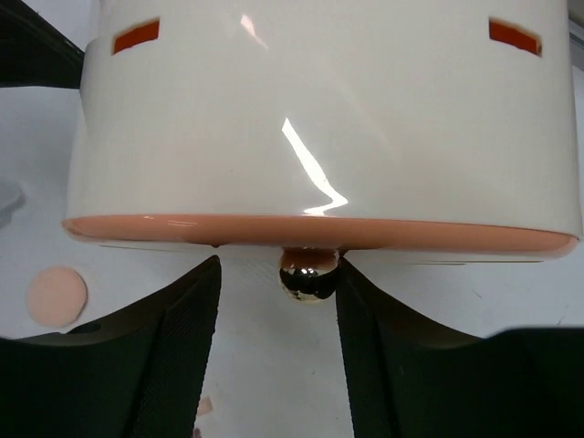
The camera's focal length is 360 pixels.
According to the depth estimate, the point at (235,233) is 10 cm from the camera.
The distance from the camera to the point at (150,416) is 8 cm.
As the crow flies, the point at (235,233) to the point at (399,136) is 5 cm.
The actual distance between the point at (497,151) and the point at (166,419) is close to 11 cm.
